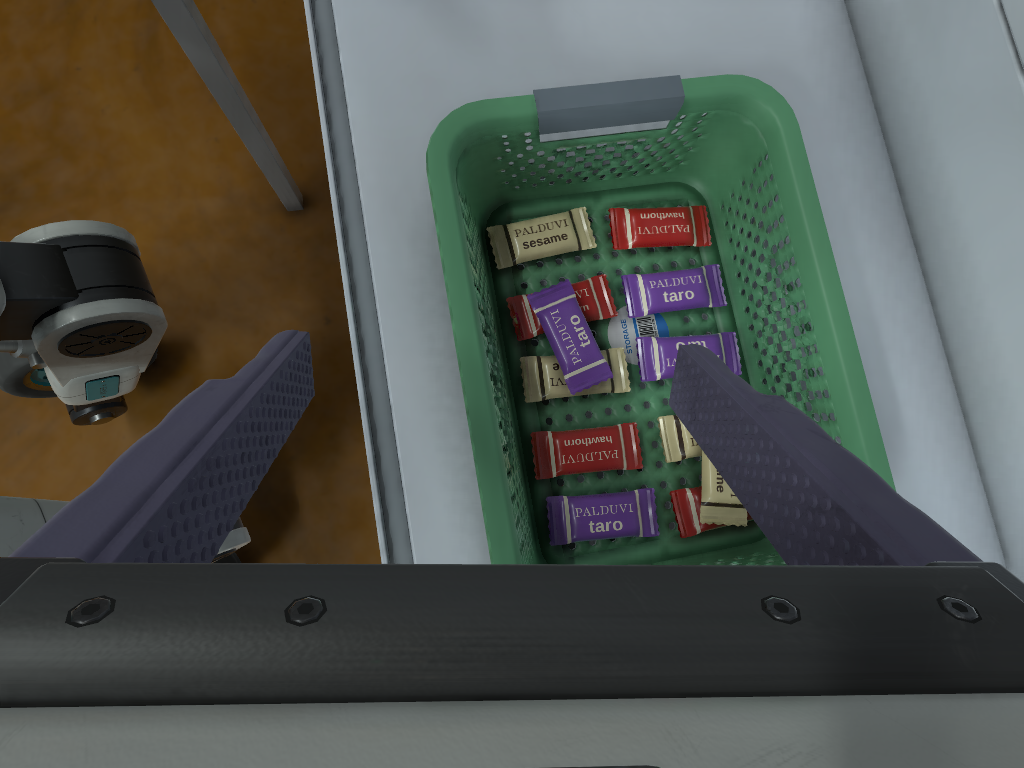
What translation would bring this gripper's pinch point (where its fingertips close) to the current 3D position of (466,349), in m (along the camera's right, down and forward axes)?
(-0.018, -0.012, 0.086)

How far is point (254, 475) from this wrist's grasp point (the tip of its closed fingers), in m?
0.090

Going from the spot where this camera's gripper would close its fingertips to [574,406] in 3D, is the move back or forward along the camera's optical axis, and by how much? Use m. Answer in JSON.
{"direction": "forward", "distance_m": 0.150}

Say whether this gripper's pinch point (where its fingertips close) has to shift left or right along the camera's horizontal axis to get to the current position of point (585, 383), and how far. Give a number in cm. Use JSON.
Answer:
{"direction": "right", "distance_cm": 4.8}

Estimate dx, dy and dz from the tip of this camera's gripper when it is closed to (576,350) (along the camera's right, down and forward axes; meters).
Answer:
(0.043, -0.014, 0.130)

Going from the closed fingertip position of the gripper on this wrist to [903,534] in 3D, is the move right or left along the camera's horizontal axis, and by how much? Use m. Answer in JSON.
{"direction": "right", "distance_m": 0.078}

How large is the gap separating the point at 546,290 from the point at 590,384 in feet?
0.205

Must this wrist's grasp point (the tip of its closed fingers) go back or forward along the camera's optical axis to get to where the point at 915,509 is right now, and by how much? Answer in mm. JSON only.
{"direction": "back", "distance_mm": 92}

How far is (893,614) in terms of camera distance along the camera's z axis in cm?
7.4

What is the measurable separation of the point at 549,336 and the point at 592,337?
25 mm

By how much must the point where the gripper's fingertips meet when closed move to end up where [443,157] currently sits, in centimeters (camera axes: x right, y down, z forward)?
(-3.1, -11.5, 10.1)

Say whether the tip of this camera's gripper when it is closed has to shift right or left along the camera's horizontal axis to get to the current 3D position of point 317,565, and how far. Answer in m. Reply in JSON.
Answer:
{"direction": "left", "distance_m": 0.020}

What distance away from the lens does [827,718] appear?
0.059 metres

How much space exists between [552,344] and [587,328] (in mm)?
23

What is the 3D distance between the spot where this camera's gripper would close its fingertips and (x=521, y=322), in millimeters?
152

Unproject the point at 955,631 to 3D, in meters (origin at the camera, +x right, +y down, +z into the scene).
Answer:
(0.055, 0.031, 0.072)

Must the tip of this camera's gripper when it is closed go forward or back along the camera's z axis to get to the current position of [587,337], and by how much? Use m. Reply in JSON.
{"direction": "forward", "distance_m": 0.133}

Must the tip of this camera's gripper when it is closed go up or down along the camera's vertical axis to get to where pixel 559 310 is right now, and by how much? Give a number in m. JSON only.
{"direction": "up", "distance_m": 0.038}

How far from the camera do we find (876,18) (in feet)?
1.322

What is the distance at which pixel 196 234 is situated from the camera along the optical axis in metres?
1.044
